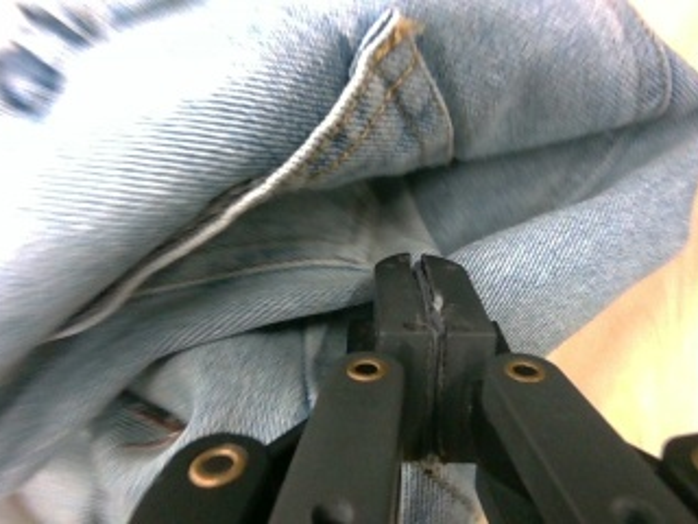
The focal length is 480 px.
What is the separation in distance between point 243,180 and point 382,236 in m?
0.068

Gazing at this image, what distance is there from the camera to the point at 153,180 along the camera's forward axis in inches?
2.80

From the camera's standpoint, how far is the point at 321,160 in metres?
0.089

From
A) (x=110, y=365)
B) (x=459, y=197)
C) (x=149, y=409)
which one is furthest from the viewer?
(x=459, y=197)

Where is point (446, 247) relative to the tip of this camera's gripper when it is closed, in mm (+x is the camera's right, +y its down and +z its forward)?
(16, -12, 43)

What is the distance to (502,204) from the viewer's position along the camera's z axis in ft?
0.493

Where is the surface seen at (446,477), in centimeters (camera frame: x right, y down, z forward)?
(1.8, 4.0, 8.6)

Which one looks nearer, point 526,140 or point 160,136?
point 160,136

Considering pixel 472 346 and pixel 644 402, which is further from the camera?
pixel 644 402

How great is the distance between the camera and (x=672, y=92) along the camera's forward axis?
0.464 feet

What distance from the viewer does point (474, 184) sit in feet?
0.488

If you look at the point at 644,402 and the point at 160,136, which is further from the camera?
the point at 644,402

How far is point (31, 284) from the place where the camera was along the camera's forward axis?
74 mm

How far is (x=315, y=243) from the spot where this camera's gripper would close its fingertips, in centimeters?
2.7

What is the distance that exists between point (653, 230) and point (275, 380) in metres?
0.112

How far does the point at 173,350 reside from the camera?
0.100 m

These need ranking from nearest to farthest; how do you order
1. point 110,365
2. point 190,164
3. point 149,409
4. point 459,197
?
point 190,164 → point 110,365 → point 149,409 → point 459,197

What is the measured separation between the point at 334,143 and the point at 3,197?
0.059 metres

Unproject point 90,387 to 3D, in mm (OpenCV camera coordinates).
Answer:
(-50, 25, 95)

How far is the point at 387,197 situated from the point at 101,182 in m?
0.084

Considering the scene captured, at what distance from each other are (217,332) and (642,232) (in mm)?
115

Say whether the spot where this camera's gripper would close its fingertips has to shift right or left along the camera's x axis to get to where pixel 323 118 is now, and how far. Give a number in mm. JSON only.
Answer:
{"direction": "left", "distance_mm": 21}

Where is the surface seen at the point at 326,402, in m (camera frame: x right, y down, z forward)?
(-0.003, 0.019, 0.063)

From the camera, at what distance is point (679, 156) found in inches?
5.86

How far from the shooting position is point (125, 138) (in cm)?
8.3

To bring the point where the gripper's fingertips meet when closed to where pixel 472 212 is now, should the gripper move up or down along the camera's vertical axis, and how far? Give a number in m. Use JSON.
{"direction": "up", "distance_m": 0.024}
